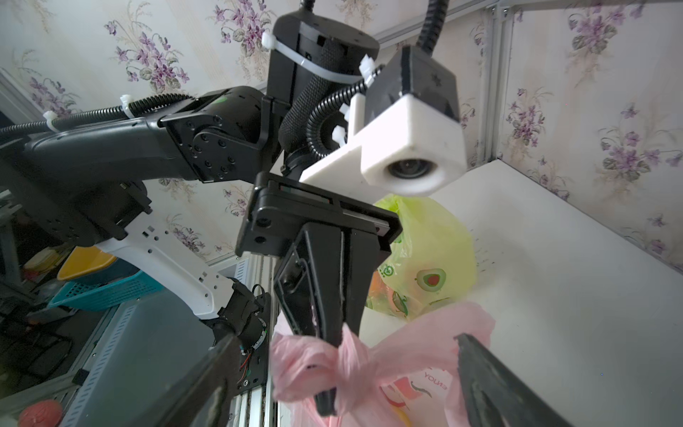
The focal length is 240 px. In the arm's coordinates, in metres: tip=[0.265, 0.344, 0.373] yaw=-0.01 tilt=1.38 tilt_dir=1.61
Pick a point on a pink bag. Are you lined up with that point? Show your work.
Pink bag: pixel (311, 367)
Where the gripper would land if lowered vertically: (348, 352)
Gap right in the picture ~ -0.014 m
Gap up in the picture ~ -0.005 m
Picture right, in the arm's axes = (cos(yaw), sin(yaw)) = (cos(-0.01), sin(-0.01)) = (1.000, -0.010)
Picture up, in the arm's axes = (-sin(yaw), cos(yaw)) = (0.010, 1.000)
Move = gap right * picture right + gap up * picture up = -0.014 * (1.000, -0.010) + (-0.005) * (0.010, 1.000) = (-0.014, -0.005) m
Target = tip + move = (0.265, 0.344) + (-0.014, -0.005) = (0.251, 0.339) m
Length of the move = sqrt((-0.014)**2 + (-0.005)**2) = 0.015 m
Lined up (within 0.02 m)? 0.015 < 0.02, so yes
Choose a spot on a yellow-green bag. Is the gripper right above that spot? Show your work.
Yellow-green bag: pixel (428, 272)
Where the gripper would land if lowered vertically: (348, 352)
Gap right in the picture ~ 0.070 m
Gap up in the picture ~ 0.205 m
Picture right, in the arm's axes = (cos(yaw), sin(yaw)) = (cos(-0.01), sin(-0.01)) = (1.000, -0.010)
Picture up, in the arm's axes = (-sin(yaw), cos(yaw)) = (0.010, 1.000)
Move = gap right * picture right + gap up * picture up = 0.070 * (1.000, -0.010) + 0.205 * (0.010, 1.000) = (0.072, 0.204) m
Target = tip + move = (0.265, 0.344) + (0.072, 0.204) = (0.337, 0.548) m
Length of the move = sqrt(0.072**2 + 0.204**2) = 0.216 m
Lined up (within 0.02 m)? 0.216 >= 0.02, so no
